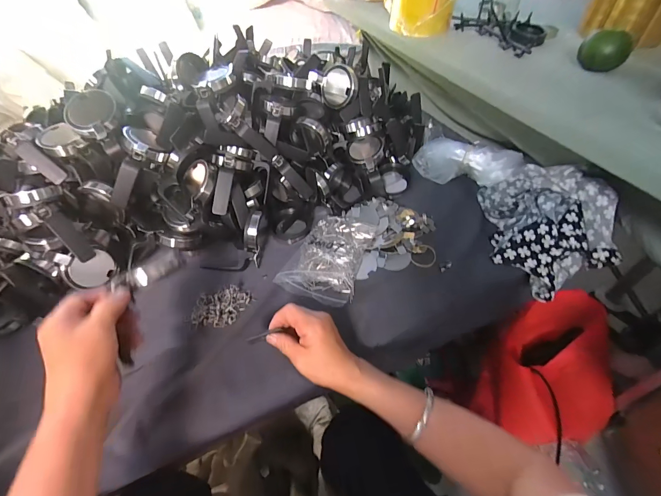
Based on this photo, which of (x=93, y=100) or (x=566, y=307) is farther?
(x=566, y=307)

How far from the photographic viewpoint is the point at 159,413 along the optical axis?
1.297ft

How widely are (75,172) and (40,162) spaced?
43 mm

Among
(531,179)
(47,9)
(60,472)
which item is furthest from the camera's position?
(47,9)

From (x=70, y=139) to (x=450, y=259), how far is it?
0.601 m

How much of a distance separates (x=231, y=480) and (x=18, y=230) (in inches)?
19.68

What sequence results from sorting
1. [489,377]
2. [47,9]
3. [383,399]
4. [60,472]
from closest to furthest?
[60,472] < [383,399] < [489,377] < [47,9]

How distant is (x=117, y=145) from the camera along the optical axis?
483 millimetres

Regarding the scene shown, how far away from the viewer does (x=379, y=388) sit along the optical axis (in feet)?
1.254

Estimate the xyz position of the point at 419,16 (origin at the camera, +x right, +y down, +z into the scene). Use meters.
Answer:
(0.185, -0.483, 0.697)

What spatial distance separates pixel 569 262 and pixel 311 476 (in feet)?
1.950

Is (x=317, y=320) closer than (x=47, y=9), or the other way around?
(x=317, y=320)

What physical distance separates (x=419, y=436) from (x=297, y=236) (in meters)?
0.351

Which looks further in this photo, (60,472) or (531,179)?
(531,179)

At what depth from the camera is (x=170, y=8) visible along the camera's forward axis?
2172 mm

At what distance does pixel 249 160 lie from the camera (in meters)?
0.565

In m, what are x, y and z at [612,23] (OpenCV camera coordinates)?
(0.554, -0.442, 0.656)

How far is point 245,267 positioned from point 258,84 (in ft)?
1.039

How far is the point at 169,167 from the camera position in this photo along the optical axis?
0.507m

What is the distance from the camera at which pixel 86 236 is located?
473 millimetres

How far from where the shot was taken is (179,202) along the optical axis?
557mm

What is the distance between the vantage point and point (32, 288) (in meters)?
0.486

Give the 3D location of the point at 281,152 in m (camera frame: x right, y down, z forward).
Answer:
(-0.086, -0.168, 0.585)
